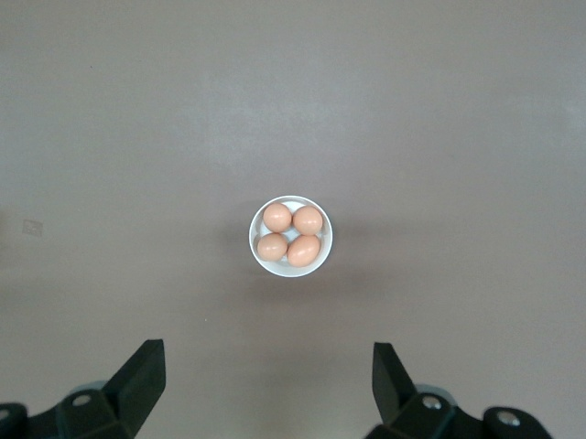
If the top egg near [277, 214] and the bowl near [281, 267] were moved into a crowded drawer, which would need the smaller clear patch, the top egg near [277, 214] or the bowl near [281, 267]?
The top egg.
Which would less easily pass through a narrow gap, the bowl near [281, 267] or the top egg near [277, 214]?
The bowl.
